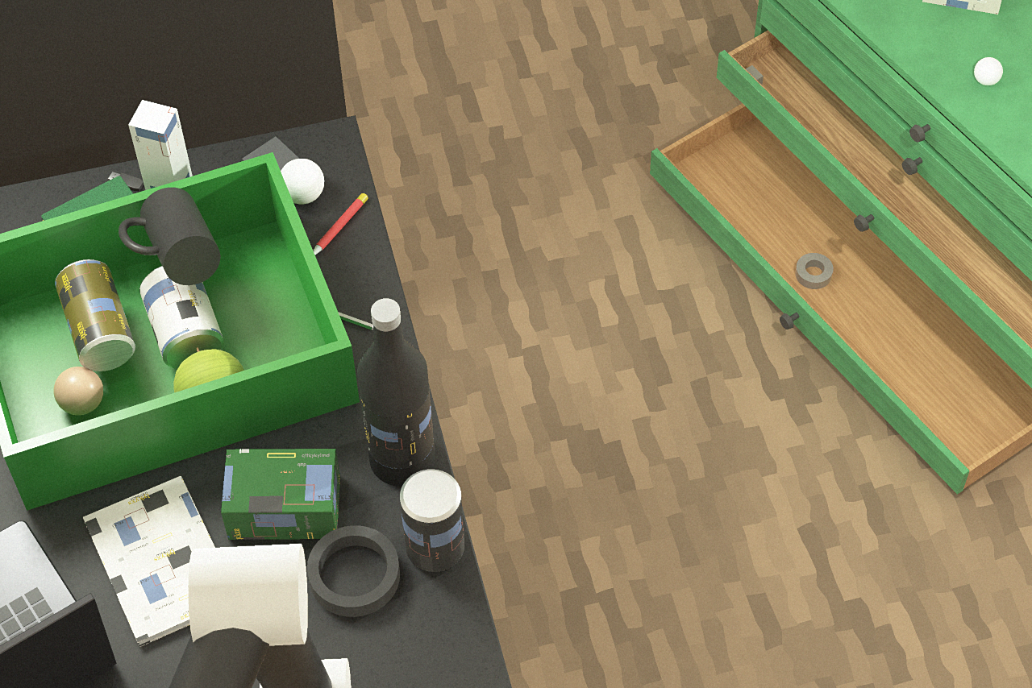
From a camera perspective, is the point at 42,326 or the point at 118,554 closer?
the point at 118,554

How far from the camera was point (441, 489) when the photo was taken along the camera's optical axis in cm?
224.1

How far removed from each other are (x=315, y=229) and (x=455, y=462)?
81.0 cm

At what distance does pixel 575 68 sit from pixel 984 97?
858 mm

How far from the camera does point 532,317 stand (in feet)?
11.368

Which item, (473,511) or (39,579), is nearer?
(39,579)

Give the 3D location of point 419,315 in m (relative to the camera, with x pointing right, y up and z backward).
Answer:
(-0.161, 0.048, -3.470)

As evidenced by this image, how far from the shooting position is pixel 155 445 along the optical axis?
2363 millimetres

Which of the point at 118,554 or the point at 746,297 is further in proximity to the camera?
the point at 746,297

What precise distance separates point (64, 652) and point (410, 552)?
39.4 centimetres

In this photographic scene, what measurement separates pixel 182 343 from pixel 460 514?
16.10 inches

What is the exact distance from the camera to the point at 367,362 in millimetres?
2222

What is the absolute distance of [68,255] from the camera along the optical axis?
249.8 cm

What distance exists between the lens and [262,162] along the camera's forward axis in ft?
8.185

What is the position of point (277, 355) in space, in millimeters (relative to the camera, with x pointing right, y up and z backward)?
(-284, -14, -2481)

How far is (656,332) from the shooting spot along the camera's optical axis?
11.303ft

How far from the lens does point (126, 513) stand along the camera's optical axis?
7.722ft
